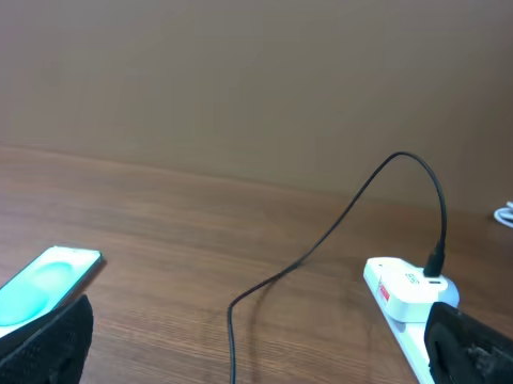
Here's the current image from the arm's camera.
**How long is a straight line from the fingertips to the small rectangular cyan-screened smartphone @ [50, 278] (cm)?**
Around 34.2cm.

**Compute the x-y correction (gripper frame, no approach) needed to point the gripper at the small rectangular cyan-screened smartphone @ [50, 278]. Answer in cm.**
Left by 21.7cm / down by 15.9cm.

